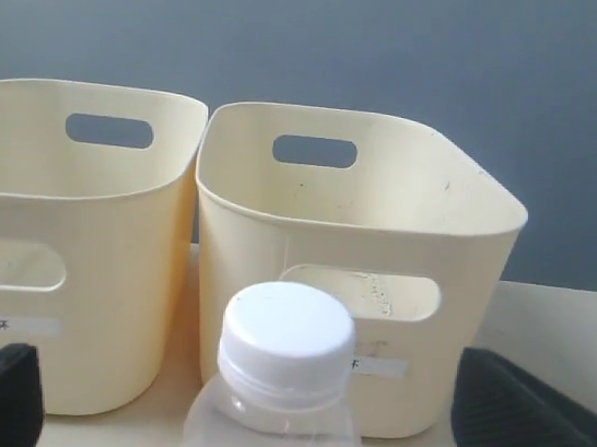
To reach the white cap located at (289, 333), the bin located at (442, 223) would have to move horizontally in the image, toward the left.
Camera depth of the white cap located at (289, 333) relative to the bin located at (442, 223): closer.
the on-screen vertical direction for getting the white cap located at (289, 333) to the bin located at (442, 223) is up
